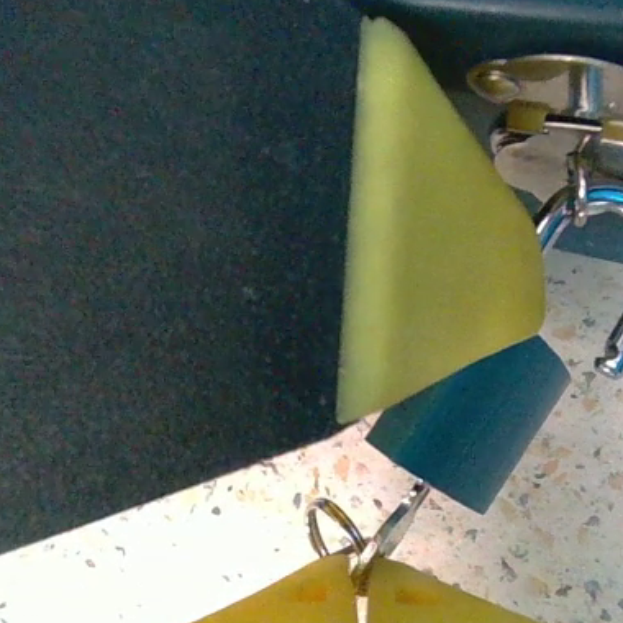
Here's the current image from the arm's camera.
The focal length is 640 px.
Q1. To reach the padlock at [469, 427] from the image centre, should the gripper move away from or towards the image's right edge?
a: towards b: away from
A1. a: towards

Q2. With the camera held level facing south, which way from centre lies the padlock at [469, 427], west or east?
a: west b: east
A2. a: west

